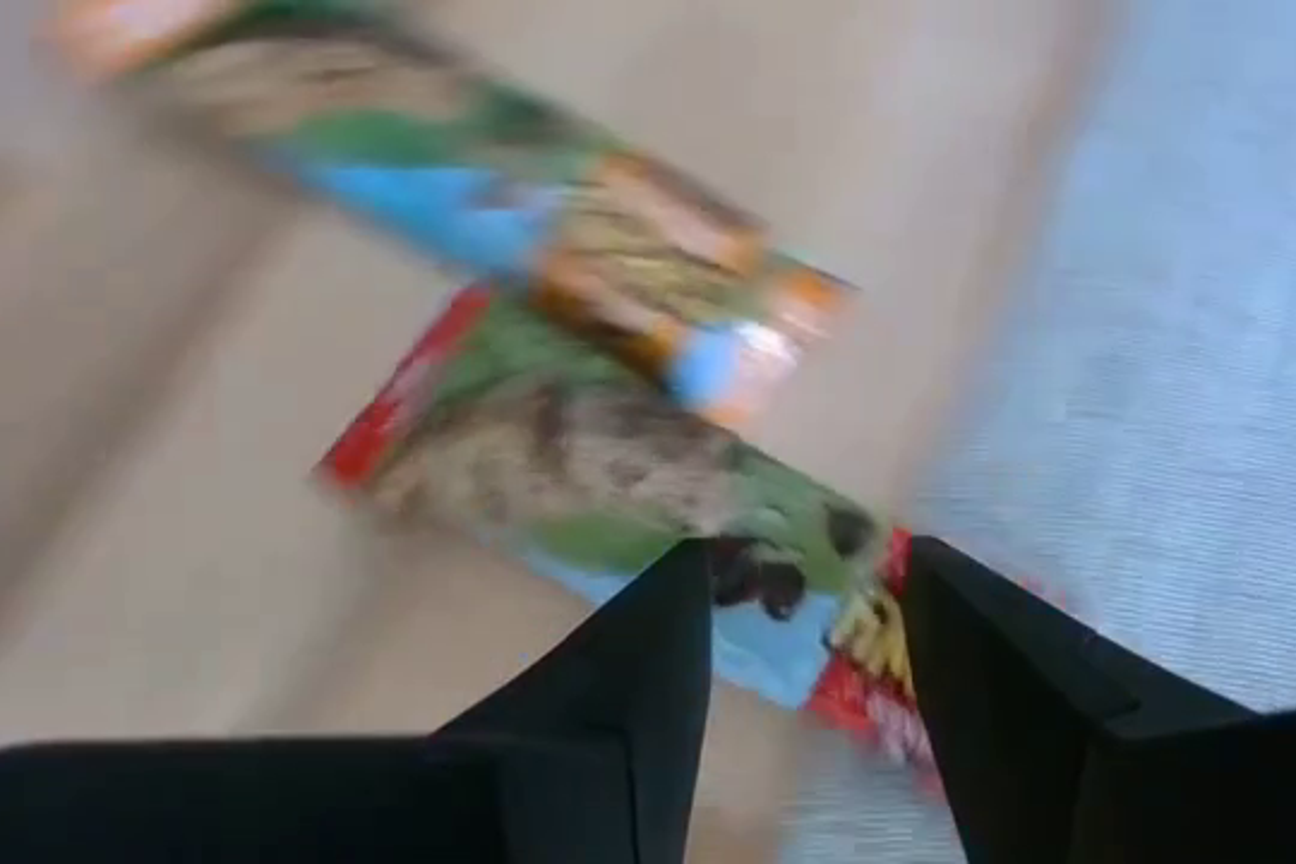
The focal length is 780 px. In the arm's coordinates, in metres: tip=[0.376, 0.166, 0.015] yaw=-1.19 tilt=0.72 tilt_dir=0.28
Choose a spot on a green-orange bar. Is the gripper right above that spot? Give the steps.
Green-orange bar: at (493, 193)
Where the gripper would land: (789, 589)
Error right in the image ≈ -0.054 m
Error up in the image ≈ 0.070 m
Image right, in the arm's axes = (cos(yaw), sin(yaw)) = (cos(-1.19), sin(-1.19)) = (0.372, -0.928)
Image up, in the arm's axes = (-sin(yaw), cos(yaw)) = (0.928, 0.372)
Move = error right × image right + error up × image up = -0.054 × (0.372, -0.928) + 0.070 × (0.928, 0.372) = (0.045, 0.076) m
New position = tip + move = (0.376, 0.166) + (0.045, 0.076) = (0.421, 0.242) m
Distance to move = √(0.045² + 0.076²) = 0.088 m
Lined up (within 0.02 m)? 0.088 ≥ 0.02, so no
